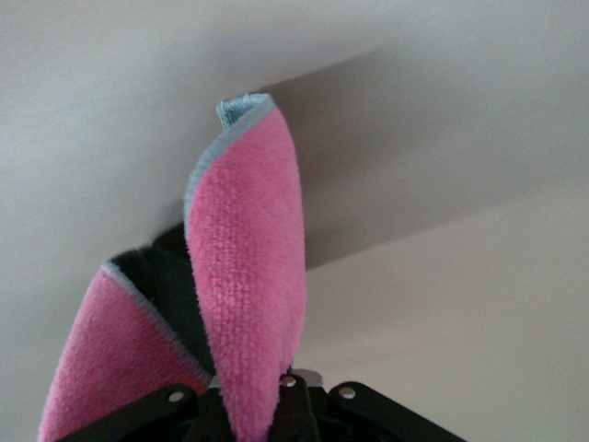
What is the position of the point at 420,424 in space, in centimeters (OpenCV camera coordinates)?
(3.3, 5.4, 9.4)

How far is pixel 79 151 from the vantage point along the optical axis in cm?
23.2

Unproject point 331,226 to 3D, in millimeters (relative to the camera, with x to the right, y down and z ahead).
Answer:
(23, 2, 236)

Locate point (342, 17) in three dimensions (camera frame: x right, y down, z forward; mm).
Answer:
(23, -102, 176)

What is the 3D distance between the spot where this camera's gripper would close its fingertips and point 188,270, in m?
0.07

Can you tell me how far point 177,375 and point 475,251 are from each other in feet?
0.64

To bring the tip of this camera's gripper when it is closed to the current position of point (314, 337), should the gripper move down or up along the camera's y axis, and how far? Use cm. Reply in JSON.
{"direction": "down", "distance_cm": 3.4}

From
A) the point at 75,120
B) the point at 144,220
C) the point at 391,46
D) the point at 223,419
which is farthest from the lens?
the point at 144,220

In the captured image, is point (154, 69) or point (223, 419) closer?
point (223, 419)

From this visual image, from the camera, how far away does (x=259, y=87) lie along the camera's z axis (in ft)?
0.65

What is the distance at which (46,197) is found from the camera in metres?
0.25

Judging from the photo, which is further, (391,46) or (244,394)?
(391,46)

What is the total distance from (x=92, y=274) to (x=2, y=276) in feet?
0.29

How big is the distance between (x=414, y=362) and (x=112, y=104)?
29.0cm

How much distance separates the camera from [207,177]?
0.391ft

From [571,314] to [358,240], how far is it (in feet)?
0.53

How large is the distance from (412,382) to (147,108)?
29.5 cm

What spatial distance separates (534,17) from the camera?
0.17 metres

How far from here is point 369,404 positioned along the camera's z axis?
10.3 centimetres

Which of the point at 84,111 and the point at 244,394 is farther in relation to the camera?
the point at 84,111

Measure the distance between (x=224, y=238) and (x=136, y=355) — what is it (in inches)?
3.84

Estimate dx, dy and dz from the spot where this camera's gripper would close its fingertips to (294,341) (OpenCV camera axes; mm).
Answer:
(10, -16, -33)

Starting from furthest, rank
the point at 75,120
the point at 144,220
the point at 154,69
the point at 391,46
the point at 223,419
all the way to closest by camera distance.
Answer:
the point at 144,220
the point at 75,120
the point at 154,69
the point at 391,46
the point at 223,419

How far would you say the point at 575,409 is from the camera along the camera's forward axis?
0.30 metres

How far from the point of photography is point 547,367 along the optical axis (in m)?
0.28

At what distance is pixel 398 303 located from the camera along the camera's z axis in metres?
0.26

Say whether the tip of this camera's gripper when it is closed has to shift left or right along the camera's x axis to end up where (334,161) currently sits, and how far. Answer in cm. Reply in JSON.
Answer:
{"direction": "right", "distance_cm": 3.3}
